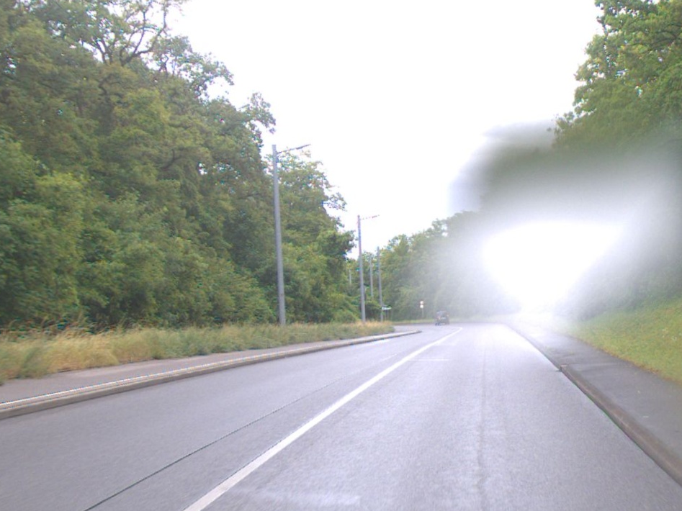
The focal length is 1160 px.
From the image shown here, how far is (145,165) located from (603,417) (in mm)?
42110

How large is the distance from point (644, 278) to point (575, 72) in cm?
1766

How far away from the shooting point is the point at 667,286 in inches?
1841

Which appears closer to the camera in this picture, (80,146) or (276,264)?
(80,146)

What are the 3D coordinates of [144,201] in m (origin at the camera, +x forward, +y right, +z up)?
(52.94, -8.73, 2.28)

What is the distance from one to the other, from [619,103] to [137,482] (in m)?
38.9

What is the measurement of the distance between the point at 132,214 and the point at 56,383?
876 inches

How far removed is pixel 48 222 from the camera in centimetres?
3157

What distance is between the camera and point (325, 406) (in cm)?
1673

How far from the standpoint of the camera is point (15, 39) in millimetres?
40459

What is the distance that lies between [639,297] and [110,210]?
22.5 metres

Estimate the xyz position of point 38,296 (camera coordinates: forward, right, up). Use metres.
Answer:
(34.58, -8.74, -1.13)

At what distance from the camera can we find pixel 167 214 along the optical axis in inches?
2114

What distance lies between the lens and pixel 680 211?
42.6 metres

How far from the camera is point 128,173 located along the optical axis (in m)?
51.0

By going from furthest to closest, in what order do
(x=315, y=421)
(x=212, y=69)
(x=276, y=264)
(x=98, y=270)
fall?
(x=212, y=69)
(x=276, y=264)
(x=98, y=270)
(x=315, y=421)

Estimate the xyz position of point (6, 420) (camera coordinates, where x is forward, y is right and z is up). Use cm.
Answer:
(1470, -411, -195)

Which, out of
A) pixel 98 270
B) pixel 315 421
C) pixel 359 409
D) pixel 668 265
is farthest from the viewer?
pixel 668 265

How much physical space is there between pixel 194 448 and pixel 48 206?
2161 cm

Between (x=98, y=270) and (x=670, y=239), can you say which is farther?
(x=670, y=239)

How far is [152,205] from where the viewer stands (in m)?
50.7

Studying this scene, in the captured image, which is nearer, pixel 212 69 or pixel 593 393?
pixel 593 393

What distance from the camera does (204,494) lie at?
908cm
